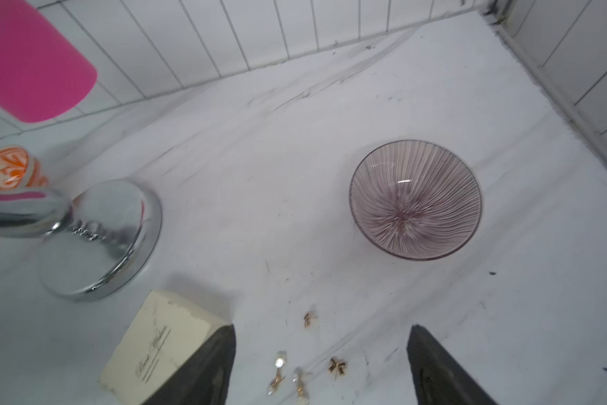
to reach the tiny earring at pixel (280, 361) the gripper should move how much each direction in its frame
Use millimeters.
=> left by 42 mm, then down by 136 mm, then forward by 74 mm
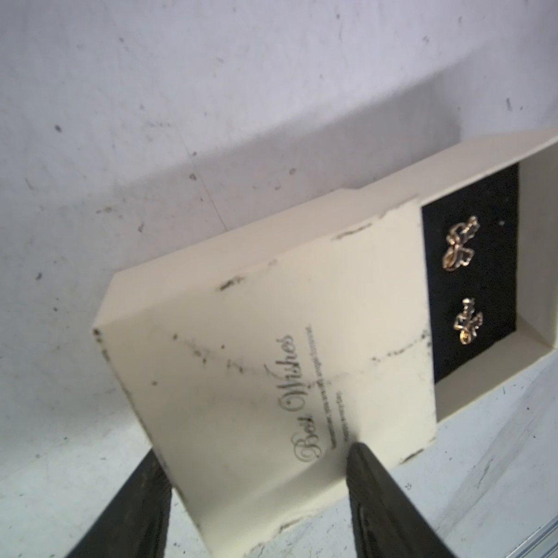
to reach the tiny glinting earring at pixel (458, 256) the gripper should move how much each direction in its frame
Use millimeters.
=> right by 70 mm, then up by 48 mm, then forward by 32 mm
